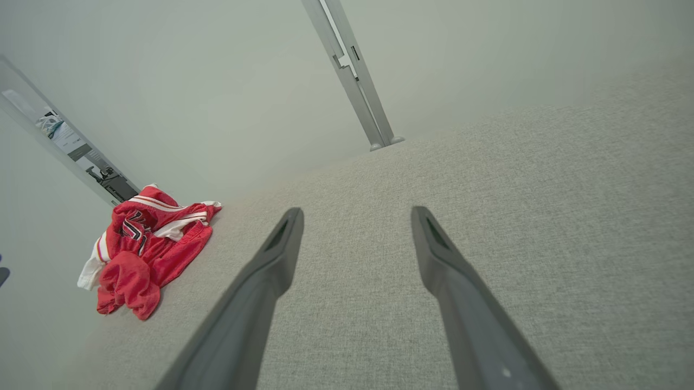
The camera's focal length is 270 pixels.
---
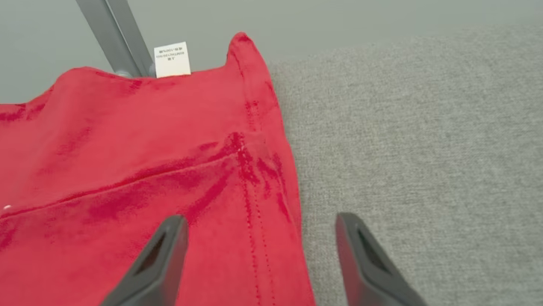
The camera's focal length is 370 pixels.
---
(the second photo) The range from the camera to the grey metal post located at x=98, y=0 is 562 millimeters.
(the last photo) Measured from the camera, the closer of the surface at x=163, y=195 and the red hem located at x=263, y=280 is the red hem located at x=263, y=280.
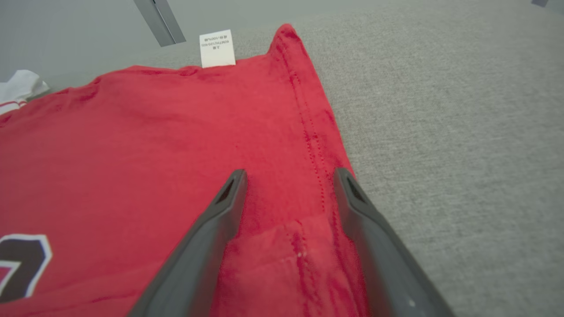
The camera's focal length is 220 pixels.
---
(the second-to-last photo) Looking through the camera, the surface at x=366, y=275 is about 82 millimeters away.
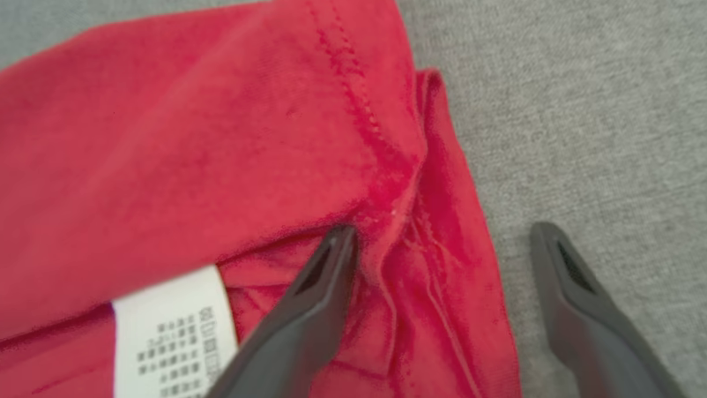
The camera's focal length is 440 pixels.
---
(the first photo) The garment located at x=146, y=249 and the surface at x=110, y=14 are 717 millimeters apart.
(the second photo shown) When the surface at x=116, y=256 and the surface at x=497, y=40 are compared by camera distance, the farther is the surface at x=497, y=40.
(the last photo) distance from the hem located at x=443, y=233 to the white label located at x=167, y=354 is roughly 64 millimeters
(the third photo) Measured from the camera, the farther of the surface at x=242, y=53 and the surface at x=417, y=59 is the surface at x=242, y=53.
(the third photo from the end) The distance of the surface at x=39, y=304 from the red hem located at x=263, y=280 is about 86 millimeters.
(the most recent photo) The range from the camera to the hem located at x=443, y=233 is 95 millimeters.
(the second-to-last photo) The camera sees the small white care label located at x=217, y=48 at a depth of 173 millimeters.
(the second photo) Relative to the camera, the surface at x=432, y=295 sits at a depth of 121 millimeters.
